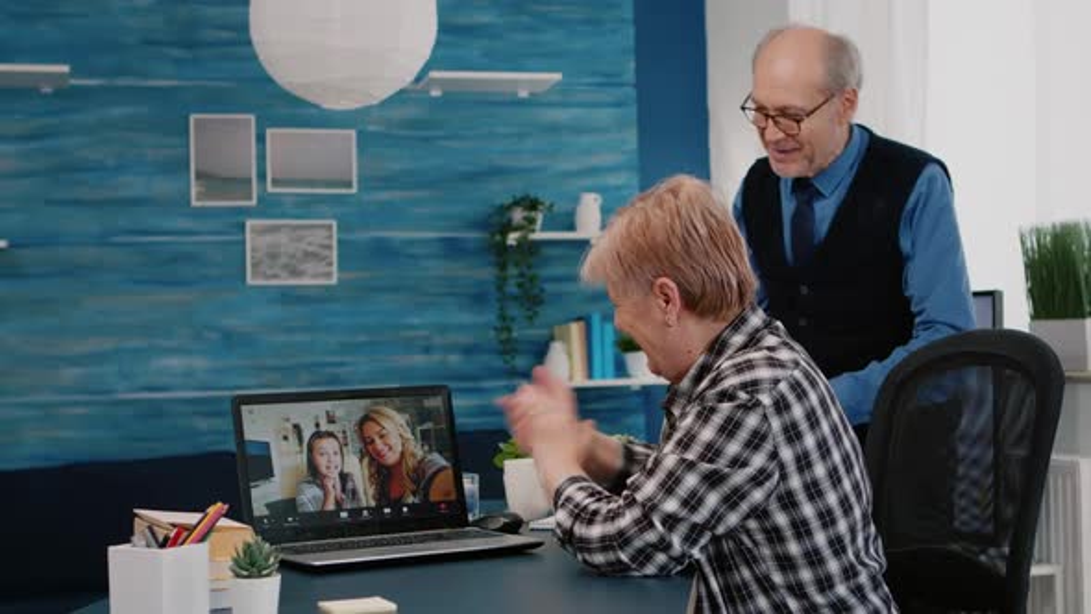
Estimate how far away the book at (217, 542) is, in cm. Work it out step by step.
Endpoints: (133, 509), (231, 559)
True size ≈ 14.5 cm
Apparent size = √((231 - 133)² + (559 - 509)²) = 110 px
Focal length ≈ 1430 px
Distance = focal length × true size / apparent size = 1430 × 14.5 / 110 = 188.5 cm
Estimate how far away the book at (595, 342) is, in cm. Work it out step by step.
Endpoints: (594, 312), (598, 379)
True size ≈ 26.8 cm
Apparent size = √((598 - 594)² + (379 - 312)²) = 67 px
Distance = focal length × true size / apparent size = 1430 × 26.8 / 67 = 572.0 cm
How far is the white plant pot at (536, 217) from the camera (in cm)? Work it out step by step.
Endpoints: (510, 214), (543, 222)
True size ≈ 13.7 cm
Apparent size = √((543 - 510)² + (222 - 214)²) = 34 px
Distance = focal length × true size / apparent size = 1430 × 13.7 / 34 = 576.2 cm
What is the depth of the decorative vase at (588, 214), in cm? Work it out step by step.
Endpoints: (590, 191), (590, 237)
True size ≈ 18.4 cm
Apparent size = 237 - 191 = 46 px
Distance = focal length × true size / apparent size = 1430 × 18.4 / 46 = 572.0 cm
